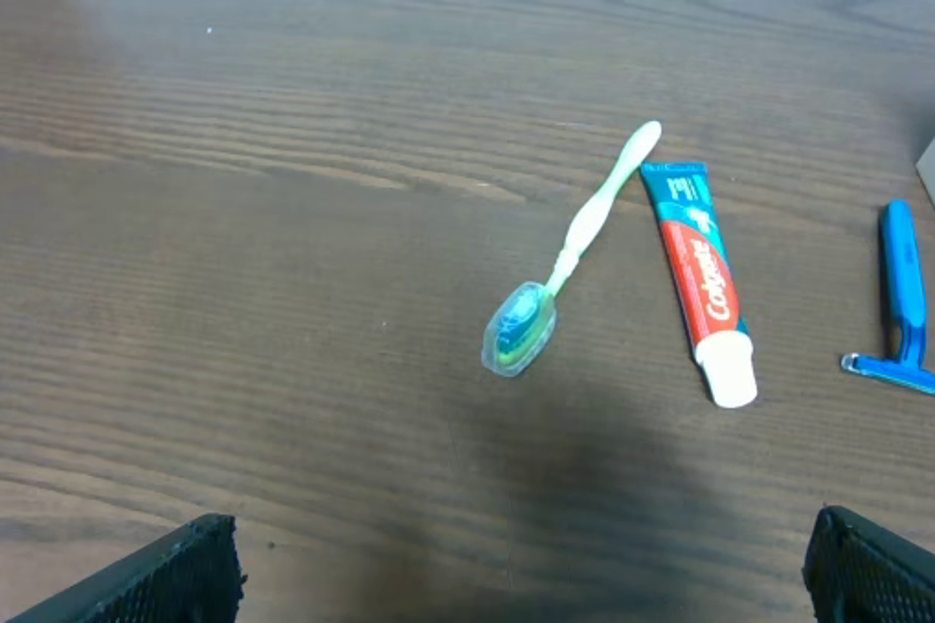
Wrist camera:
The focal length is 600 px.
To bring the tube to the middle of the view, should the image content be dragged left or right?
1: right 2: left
2
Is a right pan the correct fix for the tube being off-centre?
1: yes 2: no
1
